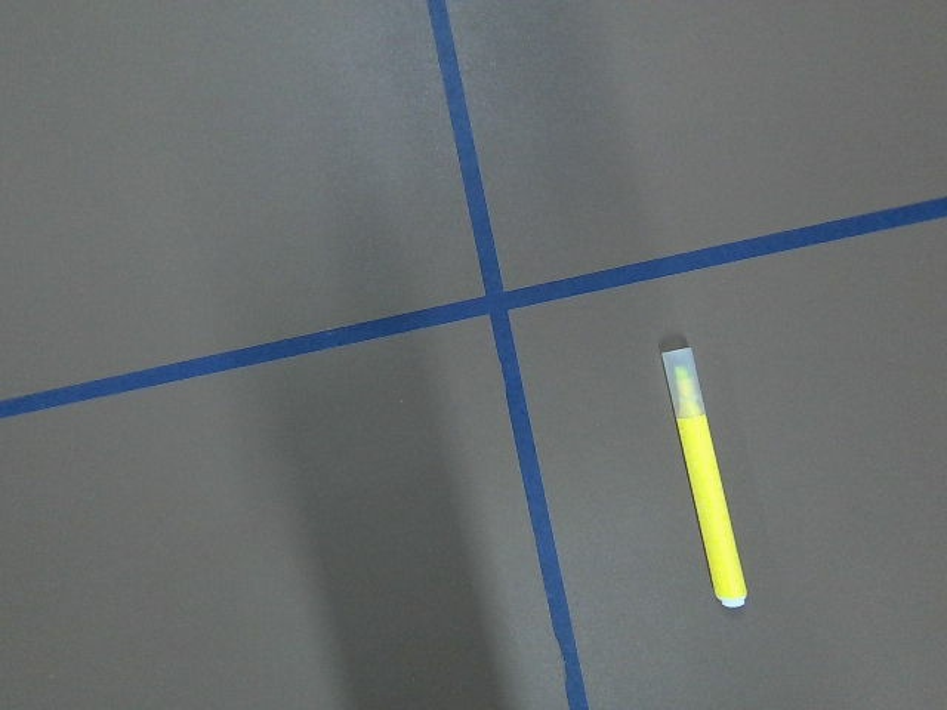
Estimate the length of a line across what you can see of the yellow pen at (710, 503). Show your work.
True span ≈ 13.4 cm
Edge pixels: (675, 349), (734, 607)
Span in pixels = √((734 - 675)² + (607 - 349)²) = 265 px
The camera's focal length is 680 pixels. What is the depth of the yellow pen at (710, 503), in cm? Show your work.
Depth = focal length · true span / span in pixels = 680 · 13.4 / 265 = 34.4 cm
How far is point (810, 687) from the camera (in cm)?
35.2
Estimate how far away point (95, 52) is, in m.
0.397
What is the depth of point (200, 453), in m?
0.385
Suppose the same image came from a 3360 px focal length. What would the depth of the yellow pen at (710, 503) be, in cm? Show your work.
Depth = focal length · true span / span in pixels = 3360 · 13.4 / 265 = 169.9 cm
